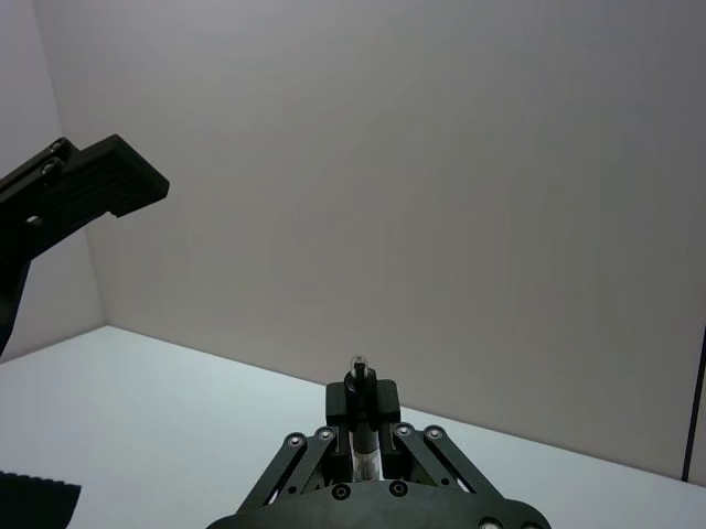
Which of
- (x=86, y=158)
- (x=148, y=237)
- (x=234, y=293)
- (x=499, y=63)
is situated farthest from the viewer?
(x=148, y=237)

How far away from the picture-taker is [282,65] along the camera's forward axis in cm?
51.0

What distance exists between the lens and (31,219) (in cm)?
12.1

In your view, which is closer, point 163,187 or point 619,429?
point 163,187

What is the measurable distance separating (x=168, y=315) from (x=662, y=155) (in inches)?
29.10

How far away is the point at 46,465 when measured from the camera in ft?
1.605

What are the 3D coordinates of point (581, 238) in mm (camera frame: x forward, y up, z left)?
(399, 25, -214)

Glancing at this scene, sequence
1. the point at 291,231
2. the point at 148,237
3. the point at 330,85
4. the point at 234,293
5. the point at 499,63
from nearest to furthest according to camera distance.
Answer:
the point at 499,63 < the point at 330,85 < the point at 291,231 < the point at 234,293 < the point at 148,237

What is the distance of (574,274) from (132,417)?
1.809ft

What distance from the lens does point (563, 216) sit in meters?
0.402

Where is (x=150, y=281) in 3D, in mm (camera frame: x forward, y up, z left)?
(772, -29, 356)

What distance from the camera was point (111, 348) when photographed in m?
0.757

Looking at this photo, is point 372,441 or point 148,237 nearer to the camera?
point 372,441

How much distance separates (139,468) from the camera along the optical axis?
473mm

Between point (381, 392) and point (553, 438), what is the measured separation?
0.407 metres

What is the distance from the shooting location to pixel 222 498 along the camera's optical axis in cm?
42.7

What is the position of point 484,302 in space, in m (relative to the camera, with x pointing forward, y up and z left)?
(0.465, -0.040, -0.144)

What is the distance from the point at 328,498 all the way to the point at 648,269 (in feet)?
1.285

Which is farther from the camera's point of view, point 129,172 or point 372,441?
point 372,441

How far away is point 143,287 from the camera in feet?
2.587

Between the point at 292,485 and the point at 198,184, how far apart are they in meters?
0.592

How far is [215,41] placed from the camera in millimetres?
545

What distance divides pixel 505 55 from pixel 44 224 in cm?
39.7
